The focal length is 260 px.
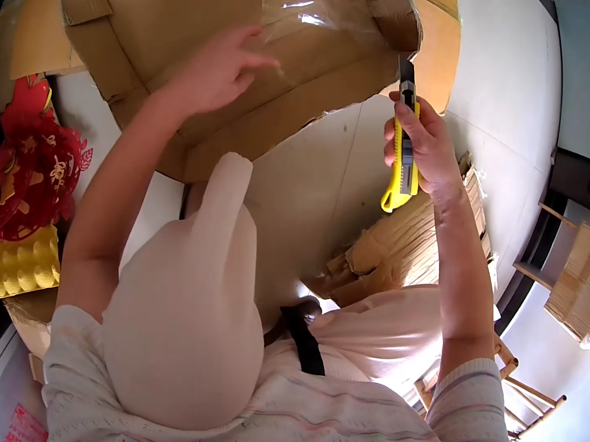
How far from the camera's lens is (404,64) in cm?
22.7

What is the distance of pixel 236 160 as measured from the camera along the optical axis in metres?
0.299

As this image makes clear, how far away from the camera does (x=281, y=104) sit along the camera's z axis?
36.9 centimetres

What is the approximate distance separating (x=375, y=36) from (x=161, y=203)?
19.62 inches

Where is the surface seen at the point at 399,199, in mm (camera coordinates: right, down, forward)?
(135, -27, 310)

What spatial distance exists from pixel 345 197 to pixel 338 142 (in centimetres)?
11.9

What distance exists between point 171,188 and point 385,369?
0.514 m

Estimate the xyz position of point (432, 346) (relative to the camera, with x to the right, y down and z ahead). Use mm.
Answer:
(238, 223, 359)

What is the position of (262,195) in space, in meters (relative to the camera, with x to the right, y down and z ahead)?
(-0.069, -0.054, 0.534)

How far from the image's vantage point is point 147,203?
1.446 ft

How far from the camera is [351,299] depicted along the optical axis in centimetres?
53.3

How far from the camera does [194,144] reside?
39.1cm

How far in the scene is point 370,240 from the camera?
19.46 inches

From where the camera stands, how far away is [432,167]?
241 millimetres

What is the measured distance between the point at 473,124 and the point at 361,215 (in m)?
0.403

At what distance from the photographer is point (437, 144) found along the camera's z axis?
233 mm

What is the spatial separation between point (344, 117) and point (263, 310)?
51.0 cm
